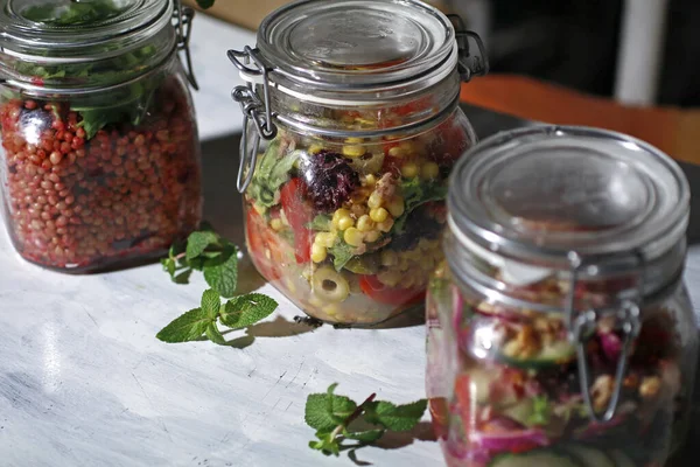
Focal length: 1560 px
Find the real distance, not the image one, between the purple vegetable piece @ [328, 180] and the glass jar lid @ [567, 196].
Answer: About 13.7 cm
Could you work out the distance between the mint sprig @ [356, 420] and the cucumber slice @ [544, 356]?
Answer: About 13.1 cm
For this image, is the wire bail clasp @ [588, 329] less than 100 cm away from the camera?
Answer: Yes
Okay, the cucumber slice @ [544, 356] versus the purple vegetable piece @ [328, 180]: which one's closer to the camera?
Answer: The cucumber slice
quick q: the red tomato piece @ [298, 218] under 140 cm from the cam?
Answer: Yes
